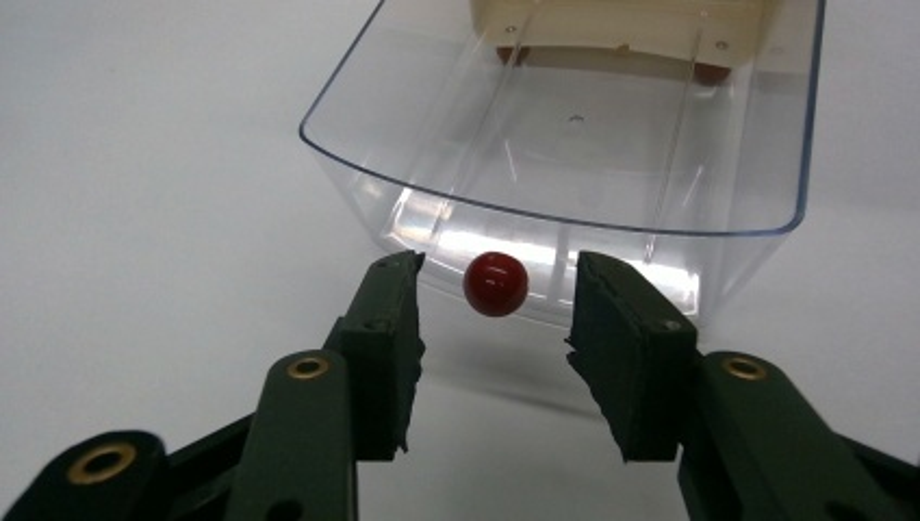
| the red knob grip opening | 17 mm |
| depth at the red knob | 123 mm |
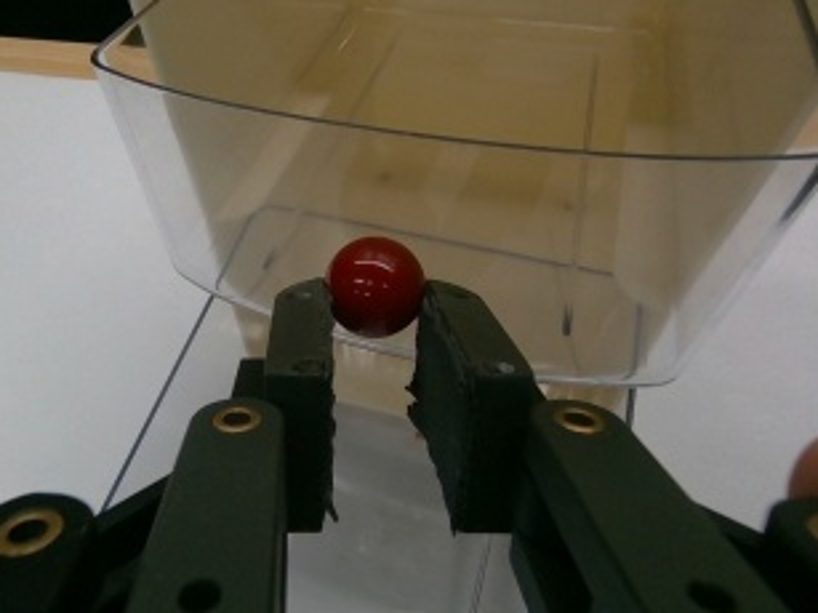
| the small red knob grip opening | 17 mm |
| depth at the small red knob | 103 mm |
